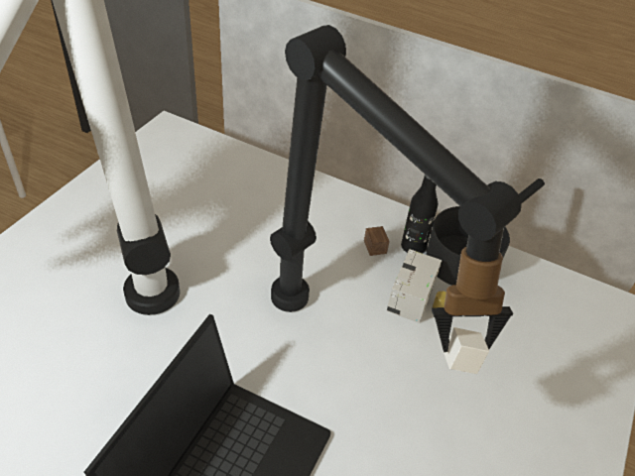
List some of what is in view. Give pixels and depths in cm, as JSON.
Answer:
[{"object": "box", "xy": [414, 286], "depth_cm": 129.1}, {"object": "block", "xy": [376, 241], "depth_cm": 142.1}, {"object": "bottle", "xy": [420, 217], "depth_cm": 137.6}]

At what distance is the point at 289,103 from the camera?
6.432 ft

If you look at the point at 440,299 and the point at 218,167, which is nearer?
the point at 440,299

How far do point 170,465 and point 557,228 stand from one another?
1.240 metres

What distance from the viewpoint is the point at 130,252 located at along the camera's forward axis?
1.157 metres

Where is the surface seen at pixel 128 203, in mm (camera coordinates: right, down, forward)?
(-326, -59, 1097)

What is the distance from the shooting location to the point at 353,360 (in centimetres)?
124.4

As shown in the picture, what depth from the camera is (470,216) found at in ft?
2.853

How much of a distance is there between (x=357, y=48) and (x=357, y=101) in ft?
2.932

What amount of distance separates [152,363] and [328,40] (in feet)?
2.263

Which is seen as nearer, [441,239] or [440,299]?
[440,299]

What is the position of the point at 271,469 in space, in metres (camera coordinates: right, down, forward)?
(-0.077, 0.389, 1.065)

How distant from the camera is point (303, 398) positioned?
117.8cm

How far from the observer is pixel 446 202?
1.905 metres

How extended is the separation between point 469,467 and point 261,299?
20.65 inches

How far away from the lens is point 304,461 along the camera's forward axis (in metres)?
1.079

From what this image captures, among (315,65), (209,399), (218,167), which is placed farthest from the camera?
(218,167)

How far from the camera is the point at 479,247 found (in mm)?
890
